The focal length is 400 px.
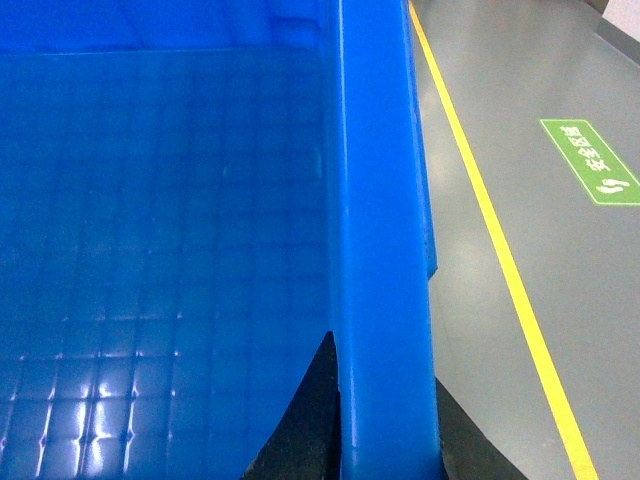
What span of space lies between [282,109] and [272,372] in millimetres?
172

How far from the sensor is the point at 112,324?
0.23 metres

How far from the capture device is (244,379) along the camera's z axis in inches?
8.66

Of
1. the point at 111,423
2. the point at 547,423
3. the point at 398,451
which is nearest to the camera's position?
the point at 398,451

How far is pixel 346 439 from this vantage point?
6.5 cm

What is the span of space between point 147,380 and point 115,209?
0.11 meters

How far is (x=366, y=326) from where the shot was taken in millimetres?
70

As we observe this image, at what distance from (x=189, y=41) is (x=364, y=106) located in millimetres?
252

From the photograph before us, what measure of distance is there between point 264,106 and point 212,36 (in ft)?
0.21

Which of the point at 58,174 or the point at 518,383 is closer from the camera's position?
the point at 58,174

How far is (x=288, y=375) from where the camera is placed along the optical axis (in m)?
0.22

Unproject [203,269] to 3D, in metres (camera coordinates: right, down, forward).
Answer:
(-0.075, 0.013, 0.239)

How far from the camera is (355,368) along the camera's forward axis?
0.07 metres

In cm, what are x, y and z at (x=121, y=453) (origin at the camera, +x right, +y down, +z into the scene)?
(-11.0, 10.9, 20.9)

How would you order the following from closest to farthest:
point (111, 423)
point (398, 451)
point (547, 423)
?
point (398, 451) < point (111, 423) < point (547, 423)

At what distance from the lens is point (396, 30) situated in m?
0.09

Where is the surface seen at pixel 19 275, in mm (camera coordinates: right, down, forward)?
(-190, 17, 242)

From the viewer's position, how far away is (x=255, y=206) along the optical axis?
25.2 centimetres

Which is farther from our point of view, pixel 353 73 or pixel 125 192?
pixel 125 192

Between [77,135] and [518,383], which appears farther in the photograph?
[518,383]

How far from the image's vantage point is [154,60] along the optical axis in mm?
281

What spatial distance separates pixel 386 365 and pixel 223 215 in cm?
20.1

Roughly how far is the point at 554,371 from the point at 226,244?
130.1 cm
